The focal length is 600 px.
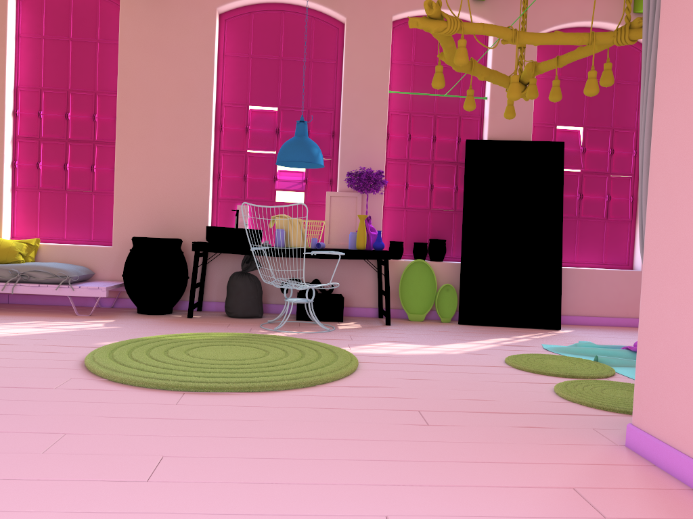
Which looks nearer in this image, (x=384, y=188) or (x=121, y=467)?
(x=121, y=467)

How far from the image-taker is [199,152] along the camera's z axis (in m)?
6.99

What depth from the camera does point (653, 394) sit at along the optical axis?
2644 millimetres

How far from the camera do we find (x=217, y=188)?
23.7 feet

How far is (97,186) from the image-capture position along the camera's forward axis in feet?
23.4

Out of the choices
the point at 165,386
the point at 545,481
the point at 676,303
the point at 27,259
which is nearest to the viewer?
the point at 545,481

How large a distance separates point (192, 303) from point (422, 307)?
2.66 m

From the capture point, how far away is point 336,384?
377cm

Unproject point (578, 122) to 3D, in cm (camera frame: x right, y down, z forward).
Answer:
(291, -181, 755)

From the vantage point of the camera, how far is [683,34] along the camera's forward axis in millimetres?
2543

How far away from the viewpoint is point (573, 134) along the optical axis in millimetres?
7615

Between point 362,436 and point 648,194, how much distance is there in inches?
67.9

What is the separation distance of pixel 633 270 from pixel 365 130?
12.4ft

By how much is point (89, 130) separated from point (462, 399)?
224 inches

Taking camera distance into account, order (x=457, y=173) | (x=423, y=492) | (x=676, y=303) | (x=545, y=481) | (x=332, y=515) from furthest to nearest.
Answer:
(x=457, y=173) > (x=676, y=303) > (x=545, y=481) > (x=423, y=492) > (x=332, y=515)

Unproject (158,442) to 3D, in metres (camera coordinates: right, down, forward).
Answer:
(-0.81, 0.76, 2.57)

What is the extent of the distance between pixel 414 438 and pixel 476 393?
103 centimetres

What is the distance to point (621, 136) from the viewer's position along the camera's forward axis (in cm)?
760

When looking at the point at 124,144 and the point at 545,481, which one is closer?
the point at 545,481

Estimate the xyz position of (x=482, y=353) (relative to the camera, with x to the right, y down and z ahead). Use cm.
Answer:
(115, 74, 510)

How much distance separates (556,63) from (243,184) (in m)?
3.87

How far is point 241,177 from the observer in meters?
7.23

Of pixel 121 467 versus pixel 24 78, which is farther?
pixel 24 78
